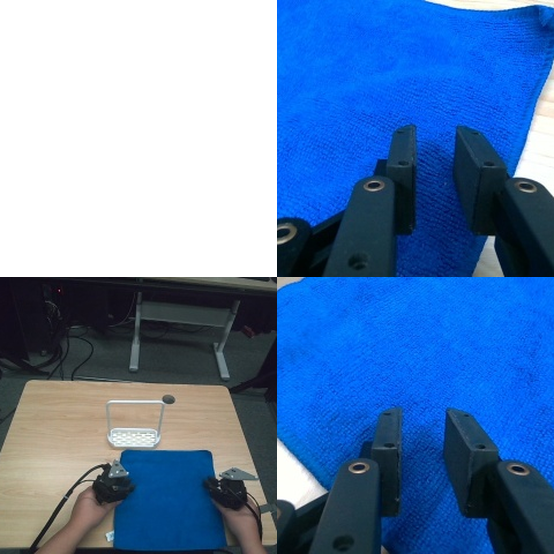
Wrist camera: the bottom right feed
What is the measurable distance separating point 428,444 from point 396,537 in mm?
38

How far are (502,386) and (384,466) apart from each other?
0.335 feet

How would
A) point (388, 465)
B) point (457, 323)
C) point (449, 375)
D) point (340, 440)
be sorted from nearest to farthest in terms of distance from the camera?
point (388, 465) → point (340, 440) → point (449, 375) → point (457, 323)

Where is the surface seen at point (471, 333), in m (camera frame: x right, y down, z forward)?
(0.038, -0.057, 0.174)

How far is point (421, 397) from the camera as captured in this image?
5.14 inches

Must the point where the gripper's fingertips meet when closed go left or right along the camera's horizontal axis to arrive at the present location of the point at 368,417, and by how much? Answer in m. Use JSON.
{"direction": "left", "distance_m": 0.023}

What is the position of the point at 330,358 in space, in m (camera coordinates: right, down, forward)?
(-0.045, -0.030, 0.131)

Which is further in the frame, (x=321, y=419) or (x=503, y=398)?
(x=503, y=398)

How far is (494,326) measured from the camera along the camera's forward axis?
18.2cm

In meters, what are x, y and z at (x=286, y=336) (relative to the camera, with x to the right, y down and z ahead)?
(-0.067, -0.041, 0.126)

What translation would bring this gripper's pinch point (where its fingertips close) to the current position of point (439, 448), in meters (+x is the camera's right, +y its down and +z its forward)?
(0.008, 0.006, -0.007)

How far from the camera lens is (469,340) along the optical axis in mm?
170

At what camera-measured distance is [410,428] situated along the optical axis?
0.110 metres

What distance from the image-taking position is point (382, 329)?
0.158 m

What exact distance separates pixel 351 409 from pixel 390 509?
53mm

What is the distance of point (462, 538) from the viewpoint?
0.092 meters

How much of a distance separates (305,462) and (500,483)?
0.222 feet

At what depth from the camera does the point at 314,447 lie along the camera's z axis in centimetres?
9.7

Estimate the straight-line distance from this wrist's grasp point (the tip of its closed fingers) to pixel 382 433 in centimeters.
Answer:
3.4

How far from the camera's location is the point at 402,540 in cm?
8.9

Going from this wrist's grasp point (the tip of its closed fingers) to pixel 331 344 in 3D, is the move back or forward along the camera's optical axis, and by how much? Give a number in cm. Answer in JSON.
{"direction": "forward", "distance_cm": 2.4}

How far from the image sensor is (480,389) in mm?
144

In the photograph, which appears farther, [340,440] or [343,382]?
[343,382]

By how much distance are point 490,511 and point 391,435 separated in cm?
3.7

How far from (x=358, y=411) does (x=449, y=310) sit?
0.110m

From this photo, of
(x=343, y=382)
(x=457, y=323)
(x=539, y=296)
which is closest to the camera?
(x=343, y=382)

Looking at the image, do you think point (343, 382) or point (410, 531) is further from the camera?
point (343, 382)
